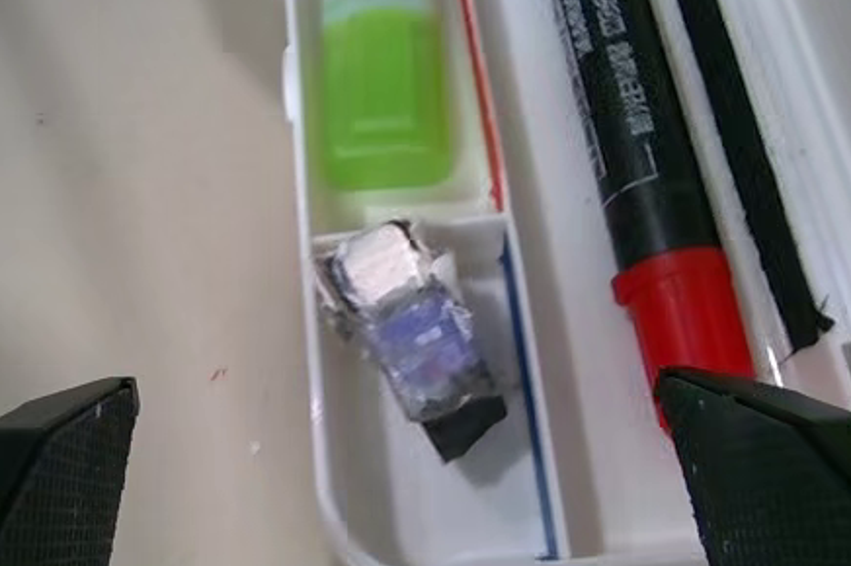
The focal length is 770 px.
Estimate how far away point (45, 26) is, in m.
0.20
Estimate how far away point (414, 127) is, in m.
0.16
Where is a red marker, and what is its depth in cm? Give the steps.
Location: (639, 139)
Opposite edges: (590, 139), (684, 115)
Size in pixels = √((684 - 590)² + (139 - 115)²) = 97 px
True size ≈ 1.7 cm
Depth = focal length × true size / size in pixels = 770 × 1.7 / 97 = 13.5 cm
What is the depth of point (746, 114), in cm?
14.4
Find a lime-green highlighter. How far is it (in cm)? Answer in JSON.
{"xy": [387, 32], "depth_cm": 16.1}
